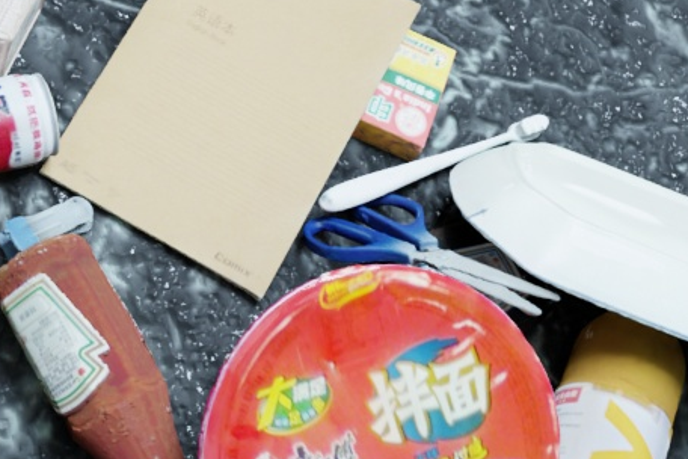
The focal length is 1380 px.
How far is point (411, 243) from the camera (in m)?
0.773
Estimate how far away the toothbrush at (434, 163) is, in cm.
85.4
